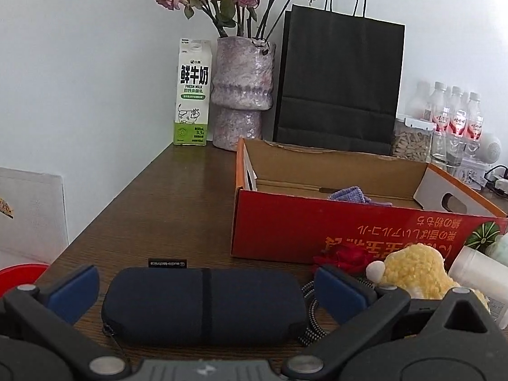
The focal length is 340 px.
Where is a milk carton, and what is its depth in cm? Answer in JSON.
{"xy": [196, 55], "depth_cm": 68.7}
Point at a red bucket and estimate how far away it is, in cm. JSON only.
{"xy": [5, 280], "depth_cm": 91.8}
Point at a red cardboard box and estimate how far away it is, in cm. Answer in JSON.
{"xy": [286, 221], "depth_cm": 30.1}
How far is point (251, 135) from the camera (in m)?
0.717
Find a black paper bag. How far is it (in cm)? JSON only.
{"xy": [339, 80], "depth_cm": 64.6}
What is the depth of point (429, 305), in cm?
8.2
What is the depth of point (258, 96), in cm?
67.7
